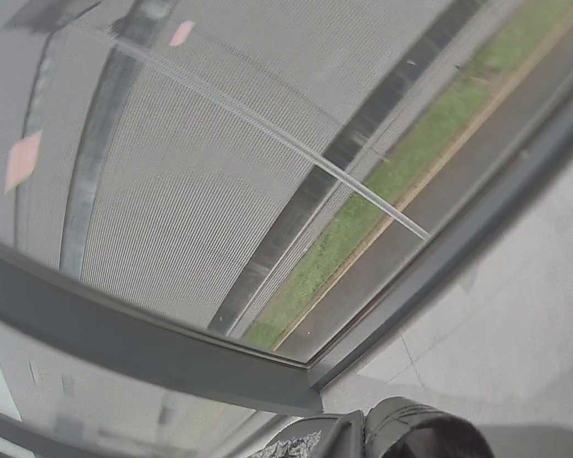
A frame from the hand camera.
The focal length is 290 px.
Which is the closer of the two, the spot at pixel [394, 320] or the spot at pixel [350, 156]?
the spot at pixel [350, 156]

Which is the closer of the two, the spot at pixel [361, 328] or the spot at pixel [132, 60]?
the spot at pixel [132, 60]

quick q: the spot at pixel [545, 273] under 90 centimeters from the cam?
yep

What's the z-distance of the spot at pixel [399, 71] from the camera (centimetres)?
around 47.0 centimeters

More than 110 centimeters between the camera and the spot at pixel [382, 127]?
nope

